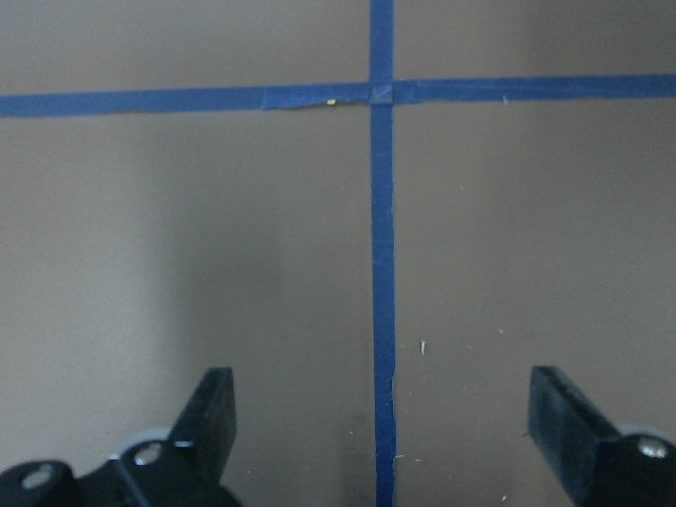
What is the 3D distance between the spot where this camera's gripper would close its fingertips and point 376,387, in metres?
0.07

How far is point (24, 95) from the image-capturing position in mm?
210

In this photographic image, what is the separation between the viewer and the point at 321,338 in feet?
0.73

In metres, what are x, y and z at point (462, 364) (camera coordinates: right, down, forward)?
(0.053, 0.052, 0.226)

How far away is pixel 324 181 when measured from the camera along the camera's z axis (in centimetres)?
21.6

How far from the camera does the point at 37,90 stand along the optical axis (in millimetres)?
210

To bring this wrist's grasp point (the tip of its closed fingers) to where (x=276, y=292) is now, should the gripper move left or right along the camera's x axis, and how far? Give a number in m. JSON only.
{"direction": "left", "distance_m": 0.043}

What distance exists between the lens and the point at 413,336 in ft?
0.73

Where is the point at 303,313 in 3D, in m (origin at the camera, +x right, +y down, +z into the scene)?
(-0.019, 0.027, 0.223)

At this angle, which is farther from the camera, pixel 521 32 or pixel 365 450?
pixel 365 450

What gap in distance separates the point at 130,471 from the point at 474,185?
6.78 inches

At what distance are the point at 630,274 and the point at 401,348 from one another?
108 mm

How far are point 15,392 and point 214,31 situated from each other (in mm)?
187

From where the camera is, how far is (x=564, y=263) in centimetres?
22.0

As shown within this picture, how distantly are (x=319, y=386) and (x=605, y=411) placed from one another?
134mm

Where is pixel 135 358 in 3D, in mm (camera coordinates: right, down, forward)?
(-96, 48, 225)

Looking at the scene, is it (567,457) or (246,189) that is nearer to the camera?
(567,457)

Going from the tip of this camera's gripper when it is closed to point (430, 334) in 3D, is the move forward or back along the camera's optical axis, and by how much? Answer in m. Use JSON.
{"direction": "forward", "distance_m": 0.065}

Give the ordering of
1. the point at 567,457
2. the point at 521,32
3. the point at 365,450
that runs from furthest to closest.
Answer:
1. the point at 365,450
2. the point at 521,32
3. the point at 567,457

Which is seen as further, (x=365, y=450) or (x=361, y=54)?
(x=365, y=450)

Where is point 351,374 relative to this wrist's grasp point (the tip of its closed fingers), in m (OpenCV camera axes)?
(-0.009, 0.017, 0.067)

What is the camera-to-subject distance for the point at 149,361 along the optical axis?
0.739ft

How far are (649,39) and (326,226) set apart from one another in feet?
0.52

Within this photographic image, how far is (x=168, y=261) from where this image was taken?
0.22m

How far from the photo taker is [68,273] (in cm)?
22.0

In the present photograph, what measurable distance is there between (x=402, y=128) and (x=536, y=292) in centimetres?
9.4

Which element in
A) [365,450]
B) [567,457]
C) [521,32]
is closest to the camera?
[567,457]
